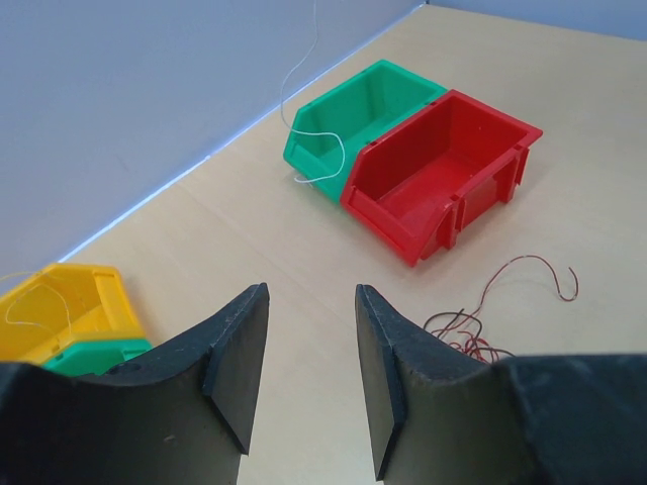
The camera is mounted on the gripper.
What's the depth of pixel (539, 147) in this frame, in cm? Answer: It's about 47.7 cm away.
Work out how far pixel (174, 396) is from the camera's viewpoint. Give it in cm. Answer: Approximately 5.8 cm.
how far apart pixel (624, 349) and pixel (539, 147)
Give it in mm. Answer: About 258 mm.
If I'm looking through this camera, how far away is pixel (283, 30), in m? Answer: It's roughly 0.598 m from the lens.
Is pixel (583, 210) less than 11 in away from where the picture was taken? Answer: No
